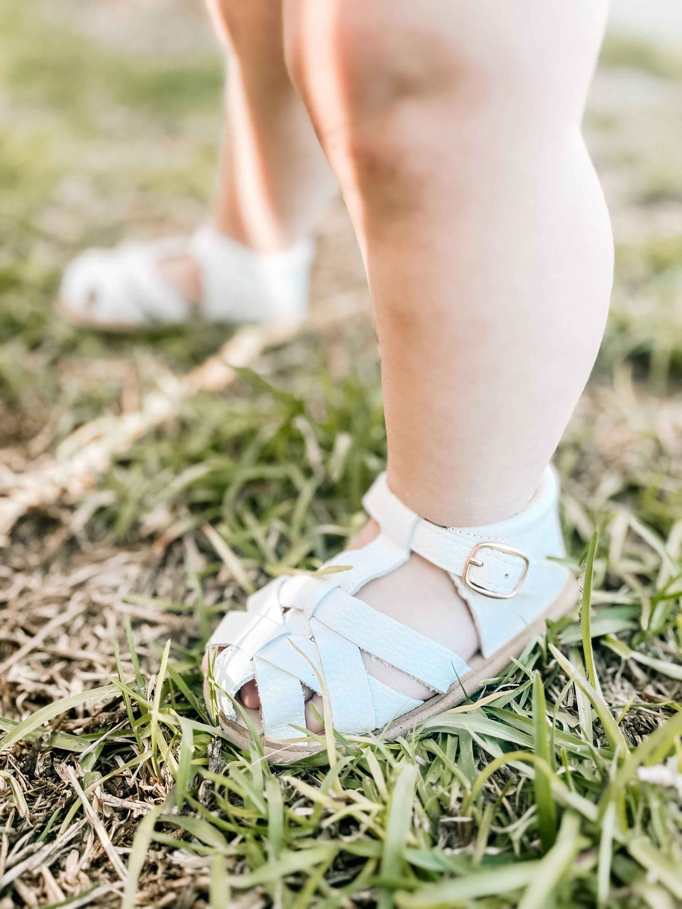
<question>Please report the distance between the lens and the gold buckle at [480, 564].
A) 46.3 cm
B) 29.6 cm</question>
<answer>B</answer>
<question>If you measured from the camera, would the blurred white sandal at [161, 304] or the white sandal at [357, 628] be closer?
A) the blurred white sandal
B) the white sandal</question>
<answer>B</answer>
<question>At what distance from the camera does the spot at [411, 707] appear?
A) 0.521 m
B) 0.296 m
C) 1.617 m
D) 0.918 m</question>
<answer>B</answer>
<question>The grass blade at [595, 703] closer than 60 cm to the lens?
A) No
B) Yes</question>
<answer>B</answer>
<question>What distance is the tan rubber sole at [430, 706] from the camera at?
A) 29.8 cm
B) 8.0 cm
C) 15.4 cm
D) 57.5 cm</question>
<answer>A</answer>
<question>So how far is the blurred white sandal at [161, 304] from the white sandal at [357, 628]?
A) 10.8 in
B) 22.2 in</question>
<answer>A</answer>
